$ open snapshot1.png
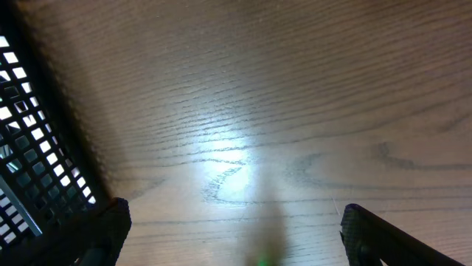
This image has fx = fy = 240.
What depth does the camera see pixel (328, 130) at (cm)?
It's about 21.3cm away.
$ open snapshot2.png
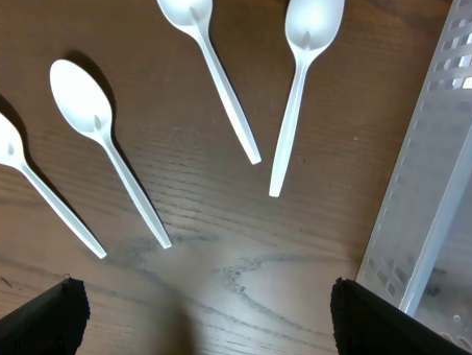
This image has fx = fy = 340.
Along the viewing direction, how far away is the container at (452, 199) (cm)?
Its depth is about 18.8cm.
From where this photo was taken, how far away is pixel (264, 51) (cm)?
Roughly 25.1cm from the viewpoint.
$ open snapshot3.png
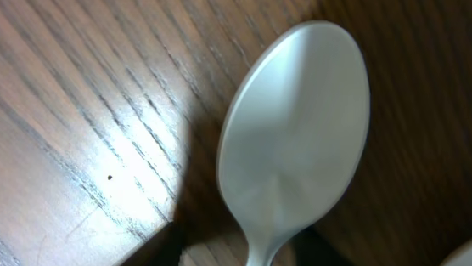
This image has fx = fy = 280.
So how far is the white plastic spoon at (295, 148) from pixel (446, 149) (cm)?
~5.0cm
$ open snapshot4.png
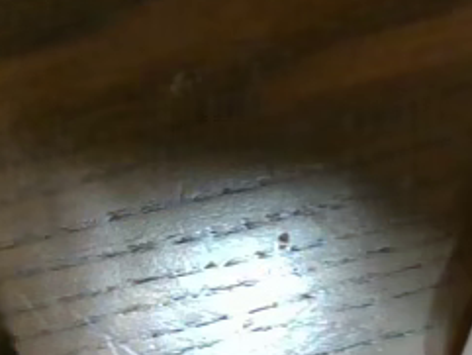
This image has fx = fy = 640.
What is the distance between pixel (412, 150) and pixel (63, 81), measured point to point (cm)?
Best guess: 4.2cm.
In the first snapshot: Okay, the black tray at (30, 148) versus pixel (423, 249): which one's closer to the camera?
Looks like pixel (423, 249).
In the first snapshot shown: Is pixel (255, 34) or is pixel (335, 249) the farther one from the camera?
Pixel (335, 249) is deeper.
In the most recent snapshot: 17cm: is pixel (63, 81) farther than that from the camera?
No
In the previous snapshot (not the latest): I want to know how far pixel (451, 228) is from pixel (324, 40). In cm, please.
8.0cm or so.
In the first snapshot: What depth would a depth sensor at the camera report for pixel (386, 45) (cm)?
Pixel (386, 45) sits about 17.9cm away.
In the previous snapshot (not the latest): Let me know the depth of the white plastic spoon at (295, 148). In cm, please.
The camera is 7.8cm from the white plastic spoon at (295, 148).
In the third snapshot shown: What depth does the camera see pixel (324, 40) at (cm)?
The camera is 7.0cm from pixel (324, 40).
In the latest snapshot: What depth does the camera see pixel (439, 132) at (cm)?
It's roughly 7.4cm from the lens.
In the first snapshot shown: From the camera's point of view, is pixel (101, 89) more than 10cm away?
Yes
